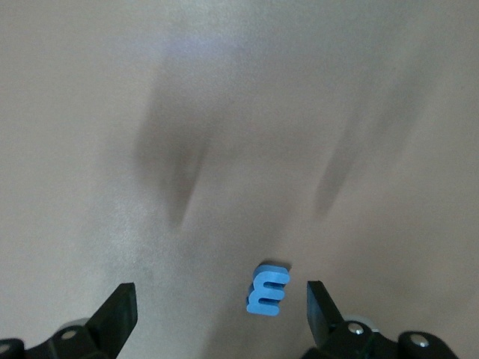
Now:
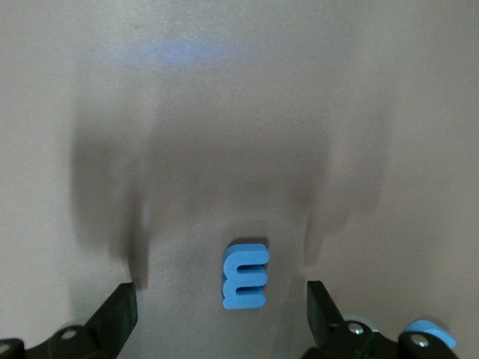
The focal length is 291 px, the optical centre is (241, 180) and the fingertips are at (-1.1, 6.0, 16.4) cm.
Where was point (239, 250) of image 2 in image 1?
[267, 270]
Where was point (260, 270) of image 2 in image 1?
[281, 288]
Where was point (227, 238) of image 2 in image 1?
[259, 256]
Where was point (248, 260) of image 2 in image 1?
[273, 279]
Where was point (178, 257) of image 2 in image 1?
[212, 266]
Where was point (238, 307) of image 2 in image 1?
[258, 312]
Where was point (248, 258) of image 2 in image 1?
[273, 277]
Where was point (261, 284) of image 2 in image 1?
[279, 298]
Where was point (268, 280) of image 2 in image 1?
[283, 296]
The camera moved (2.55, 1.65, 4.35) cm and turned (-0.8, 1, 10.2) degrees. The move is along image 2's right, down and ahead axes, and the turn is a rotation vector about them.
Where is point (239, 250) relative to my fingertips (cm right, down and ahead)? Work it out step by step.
In image 1: (267, 270)
Lens distortion: small
Corrected for the turn = (267, 270) rotated by (0.8, -1, -10.2) degrees = (277, 260)
Parallax in x = 277 − 239 = 38 px
Pixels from centre = 277 − 241 = 36 px
Depth = (focal length × move right − pixels from centre × move ahead) / parallax = (291 × 2.55 − 36 × 4.35) / 38 = (742.05 − 156.6) / 38 = 585.45 / 38 = 15.4 cm
Right of the camera = (x − centre x) × depth / focal length = (239 − 241) × 15.4 / 291 = -0.1 cm
Down from the camera = (y − centre y) × depth / focal length = (250 − 180) × 15.4 / 291 = 3.7 cm
From the fingertips = (right, down, depth) − fingertips = (-0.1, 3.7, 15.4) − (-1.1, 6.0, 16.4) = (1.0, -2.3, -1.0) cm
Between the fingers? no
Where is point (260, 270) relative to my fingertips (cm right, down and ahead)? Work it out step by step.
In image 1: (281, 288)
Lens distortion: small
Corrected for the turn = (281, 288) rotated by (0.8, -1, -10.2) degrees = (294, 275)
Parallax in x = 294 − 260 = 34 px
Pixels from centre = 294 − 241 = 53 px
Depth = (focal length × move right − pixels from centre × move ahead) / parallax = (291 × 2.55 − 53 × 4.35) / 34 = (742.05 − 230.55) / 34 = 511.5 / 34 = 15.0 cm
Right of the camera = (x − centre x) × depth / focal length = (260 − 241) × 15.0 / 291 = 1.0 cm
Down from the camera = (y − centre y) × depth / focal length = (270 − 180) × 15.0 / 291 = 4.6 cm
From the fingertips = (right, down, depth) − fingertips = (1.0, 4.6, 15.0) − (-1.1, 6.0, 16.4) = (2.1, -1.4, -1.4) cm
Between the fingers? maybe
